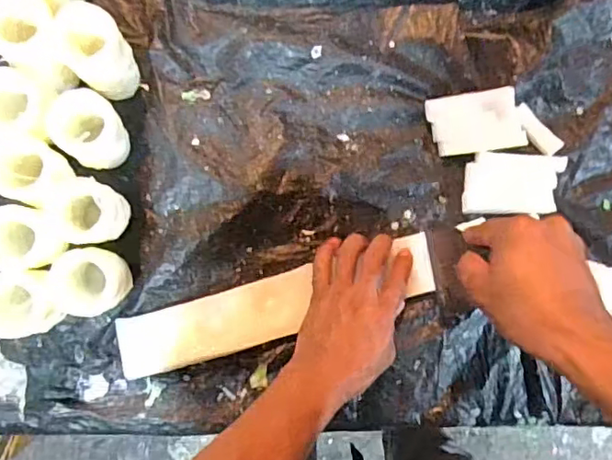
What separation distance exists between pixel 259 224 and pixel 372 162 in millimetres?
134

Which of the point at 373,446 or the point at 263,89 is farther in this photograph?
the point at 373,446

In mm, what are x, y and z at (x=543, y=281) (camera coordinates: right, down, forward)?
(163, 35, 391)

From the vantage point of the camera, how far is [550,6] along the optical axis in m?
0.602

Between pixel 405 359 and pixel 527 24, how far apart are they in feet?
1.240

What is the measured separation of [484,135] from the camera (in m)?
0.588

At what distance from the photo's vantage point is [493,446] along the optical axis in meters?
1.357

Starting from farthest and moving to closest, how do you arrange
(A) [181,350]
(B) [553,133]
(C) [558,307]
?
(B) [553,133] → (A) [181,350] → (C) [558,307]

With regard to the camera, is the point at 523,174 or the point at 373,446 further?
the point at 373,446

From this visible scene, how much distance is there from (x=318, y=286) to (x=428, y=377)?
0.506 ft

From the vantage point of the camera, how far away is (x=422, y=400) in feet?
1.906

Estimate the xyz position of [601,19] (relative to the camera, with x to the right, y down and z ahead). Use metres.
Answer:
(0.316, -0.225, 0.609)

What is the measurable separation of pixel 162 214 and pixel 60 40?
7.13 inches

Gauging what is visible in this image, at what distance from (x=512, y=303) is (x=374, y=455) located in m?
0.974

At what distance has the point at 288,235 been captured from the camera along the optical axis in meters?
0.576

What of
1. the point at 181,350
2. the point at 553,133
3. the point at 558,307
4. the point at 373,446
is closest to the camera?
the point at 558,307

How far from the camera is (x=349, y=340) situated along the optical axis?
500 millimetres

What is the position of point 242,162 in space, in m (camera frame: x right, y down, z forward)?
(-0.063, -0.067, 0.564)

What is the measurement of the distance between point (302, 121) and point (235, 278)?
0.174 meters

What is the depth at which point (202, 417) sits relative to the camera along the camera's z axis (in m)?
0.563

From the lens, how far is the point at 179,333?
551 millimetres

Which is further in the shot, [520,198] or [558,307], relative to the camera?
[520,198]

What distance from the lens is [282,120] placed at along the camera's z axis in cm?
58.2
